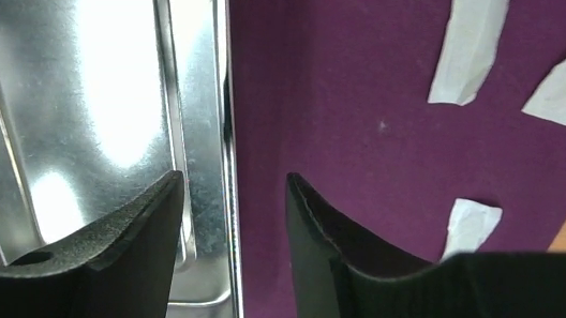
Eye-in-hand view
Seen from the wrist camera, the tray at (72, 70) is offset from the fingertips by 7.8 centimeters left.
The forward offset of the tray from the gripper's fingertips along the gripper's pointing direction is 6.7 centimeters.
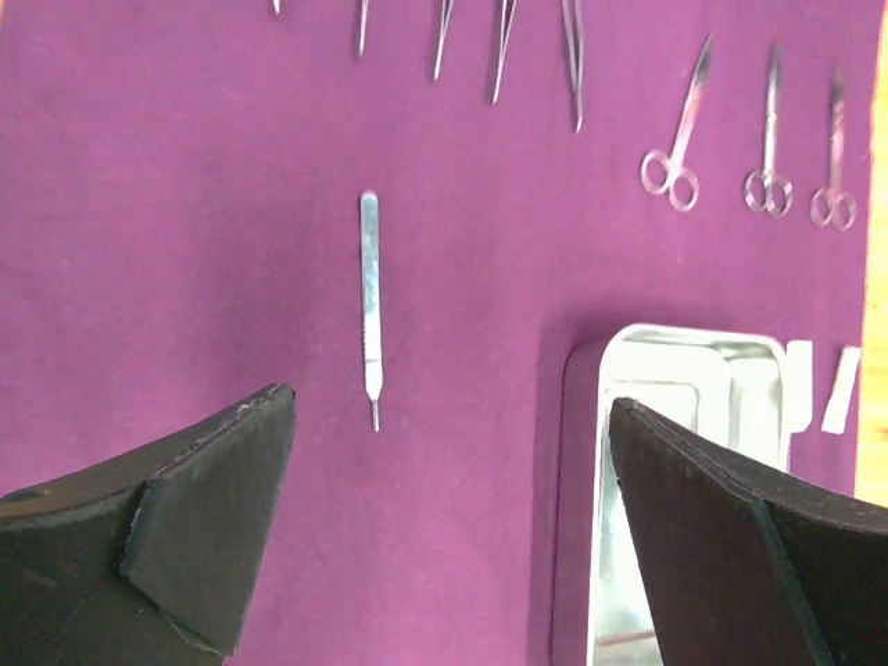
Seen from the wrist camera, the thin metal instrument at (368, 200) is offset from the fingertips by 4.9 centimeters left.
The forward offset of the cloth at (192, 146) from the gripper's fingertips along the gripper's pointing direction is 15.4 centimeters.
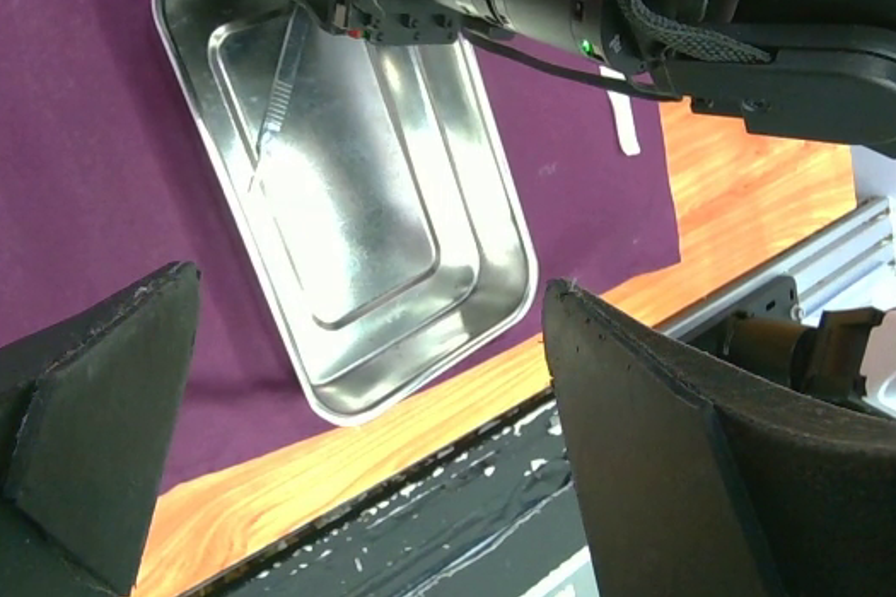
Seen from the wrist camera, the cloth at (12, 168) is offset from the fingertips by 15.9 centimeters left.
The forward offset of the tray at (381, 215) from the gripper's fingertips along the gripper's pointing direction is 16.1 centimeters.
